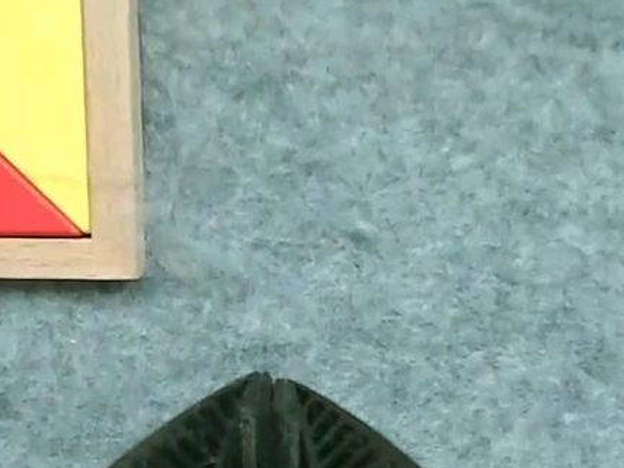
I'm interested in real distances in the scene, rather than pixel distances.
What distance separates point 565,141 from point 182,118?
92mm

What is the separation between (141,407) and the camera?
0.17 meters

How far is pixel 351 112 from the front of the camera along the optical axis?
6.26 inches

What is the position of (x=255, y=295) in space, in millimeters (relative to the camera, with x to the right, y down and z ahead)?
(-14, 15, 163)

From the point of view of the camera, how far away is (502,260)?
0.16 meters

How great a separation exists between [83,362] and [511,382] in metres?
0.11

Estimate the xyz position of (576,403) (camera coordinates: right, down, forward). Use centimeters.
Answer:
(6.8, 4.4, 16.7)

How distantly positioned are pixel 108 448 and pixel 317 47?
0.11m

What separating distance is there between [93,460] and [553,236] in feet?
0.42

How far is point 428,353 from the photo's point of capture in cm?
16.6

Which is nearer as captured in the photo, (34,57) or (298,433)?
(298,433)

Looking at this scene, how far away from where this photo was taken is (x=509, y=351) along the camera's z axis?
0.543ft

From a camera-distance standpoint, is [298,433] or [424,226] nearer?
[298,433]

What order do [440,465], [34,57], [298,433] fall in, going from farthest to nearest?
1. [440,465]
2. [34,57]
3. [298,433]

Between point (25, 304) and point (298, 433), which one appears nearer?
point (298, 433)

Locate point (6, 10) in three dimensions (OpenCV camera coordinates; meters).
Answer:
(-0.067, -0.049, 0.148)

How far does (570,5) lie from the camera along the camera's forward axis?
0.16 m

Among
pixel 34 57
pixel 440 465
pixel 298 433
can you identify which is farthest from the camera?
pixel 440 465

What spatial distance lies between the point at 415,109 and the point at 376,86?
0.43 inches

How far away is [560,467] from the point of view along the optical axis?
0.556 feet

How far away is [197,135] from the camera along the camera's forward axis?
15.9 centimetres

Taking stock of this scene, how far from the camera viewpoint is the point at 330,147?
16.0 cm
